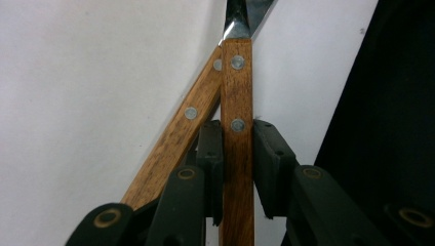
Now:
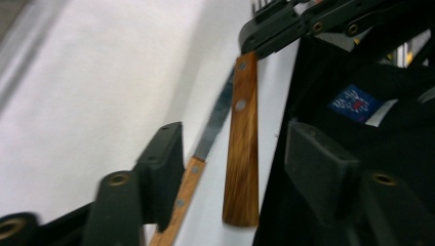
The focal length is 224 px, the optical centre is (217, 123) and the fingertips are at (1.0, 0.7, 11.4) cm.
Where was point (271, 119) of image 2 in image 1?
[358, 4]
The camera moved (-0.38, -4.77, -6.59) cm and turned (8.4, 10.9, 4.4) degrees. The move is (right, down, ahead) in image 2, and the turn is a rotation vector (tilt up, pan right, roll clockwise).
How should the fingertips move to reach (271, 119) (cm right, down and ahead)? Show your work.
Same point in image 1: (358, 4)
Lens distortion: small
Corrected for the turn = (358, 4) rotated by (-8.4, -10.9, -4.4) degrees = (291, 44)
Shift in y = 44 - 119 = -75 px
Pixels from centre = 44 - 123 = -79 px
Depth = (focal length * move down - pixels from centre * move ahead) / shift = (224 * (-4.77) - (-79) * (-6.59)) / (-75) = (-1068.48 - 520.61) / (-75) = -1589.09 / (-75) = 21.2 cm
Right of the camera = (x - centre x) * depth / focal length = (271 - 217) * 21.2 / 224 = 5.1 cm
Down from the camera = (y - centre y) * depth / focal length = (119 - 123) * 21.2 / 224 = -0.4 cm
Offset = (right, down, depth) - fingertips = (5.1, -0.4, 21.2) - (1.0, 0.7, 11.4) = (4.1, -1.1, 9.8) cm
If I closed now, would that point be between the fingertips? no
